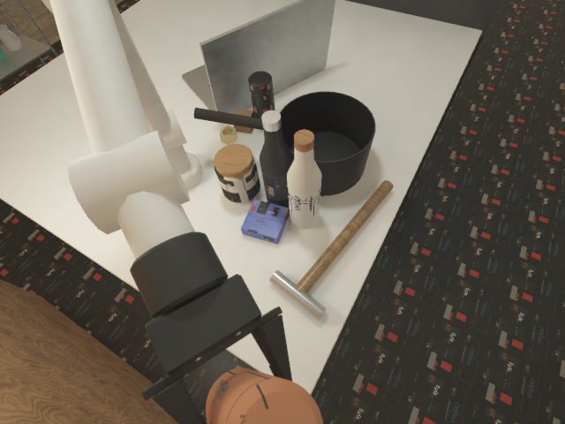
1. From the hammer at 327,257, how far is the bottle at 304,182?
16 centimeters.
2. Looking at this photo, what's the depth of the nut at 227,137?
77 centimeters.
3. Between the laptop at 265,48 and the bottle at 304,182, which is further from where the shot was taken?
The laptop.
4. In this image, which is closer: point 110,315 or the hammer at 327,257?
The hammer at 327,257.
5. Along the viewing direction, how far away is point 389,66?
91 centimeters.
